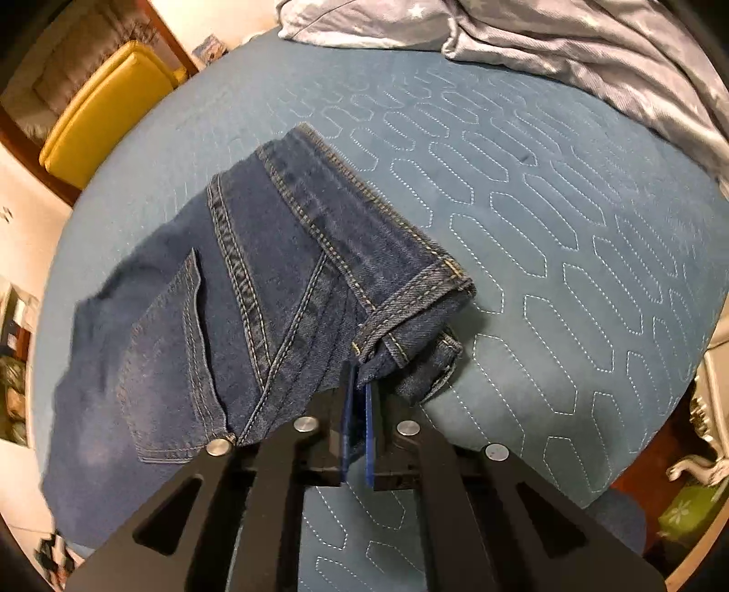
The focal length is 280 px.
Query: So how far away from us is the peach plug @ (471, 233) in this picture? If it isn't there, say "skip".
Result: skip
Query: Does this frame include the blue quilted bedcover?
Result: Yes.
